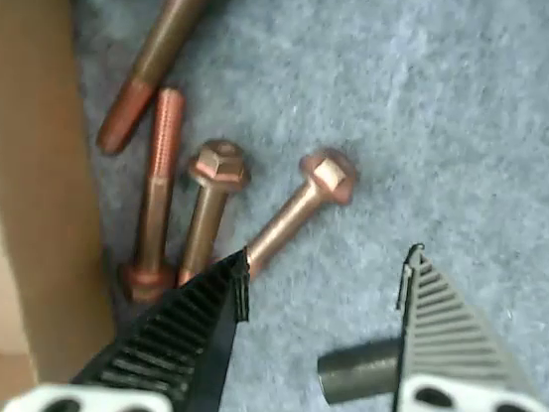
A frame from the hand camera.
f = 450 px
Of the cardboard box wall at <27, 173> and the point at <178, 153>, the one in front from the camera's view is the cardboard box wall at <27, 173>.
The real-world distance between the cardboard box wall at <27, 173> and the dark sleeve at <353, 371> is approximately 127 mm.
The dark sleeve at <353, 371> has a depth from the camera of 167 mm.
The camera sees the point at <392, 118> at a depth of 141 mm.
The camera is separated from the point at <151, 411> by 74 mm.
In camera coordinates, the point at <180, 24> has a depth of 128 mm.
